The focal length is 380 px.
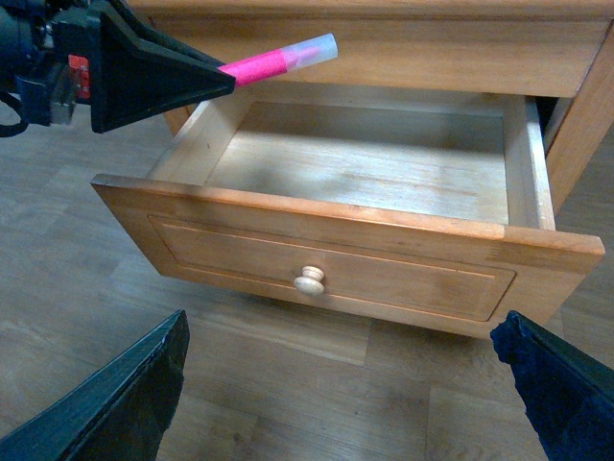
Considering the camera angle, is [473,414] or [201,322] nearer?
[473,414]

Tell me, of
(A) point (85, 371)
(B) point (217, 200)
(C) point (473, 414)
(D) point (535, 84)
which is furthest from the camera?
(A) point (85, 371)

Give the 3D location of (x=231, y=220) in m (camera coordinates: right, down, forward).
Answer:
(-0.059, -0.012, 0.297)

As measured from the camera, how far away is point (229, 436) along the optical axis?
0.561 metres

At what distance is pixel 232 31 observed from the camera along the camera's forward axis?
0.344 metres

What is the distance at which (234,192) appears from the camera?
285 mm

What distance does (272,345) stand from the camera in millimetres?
639

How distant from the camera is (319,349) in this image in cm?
62.6

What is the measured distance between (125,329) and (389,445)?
0.490 m

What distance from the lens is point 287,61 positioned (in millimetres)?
244

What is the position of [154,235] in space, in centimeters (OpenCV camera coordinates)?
(-14.0, 0.0, 35.1)

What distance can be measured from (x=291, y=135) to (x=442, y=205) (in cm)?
21.0

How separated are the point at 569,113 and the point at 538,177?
0.064 meters

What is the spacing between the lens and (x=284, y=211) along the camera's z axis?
27.1 cm

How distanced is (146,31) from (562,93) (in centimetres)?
31.5

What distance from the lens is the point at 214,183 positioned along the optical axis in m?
0.452

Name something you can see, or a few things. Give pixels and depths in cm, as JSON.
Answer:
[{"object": "cabinet rail", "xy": [385, 37], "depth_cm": 31.2}, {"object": "marker", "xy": [260, 65], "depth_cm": 24.2}]

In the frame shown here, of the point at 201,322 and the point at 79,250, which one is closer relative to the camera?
the point at 201,322
